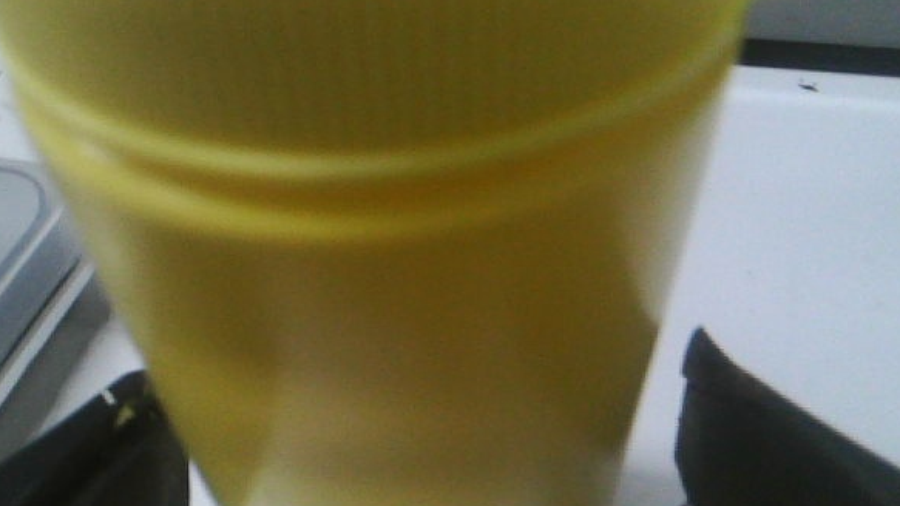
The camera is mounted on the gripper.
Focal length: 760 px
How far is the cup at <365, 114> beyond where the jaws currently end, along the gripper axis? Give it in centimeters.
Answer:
1.0 centimeters forward.
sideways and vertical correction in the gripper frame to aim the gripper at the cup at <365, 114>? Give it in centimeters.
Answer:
1.0 centimeters left, 4.5 centimeters up.
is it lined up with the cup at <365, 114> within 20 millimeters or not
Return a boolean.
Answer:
False
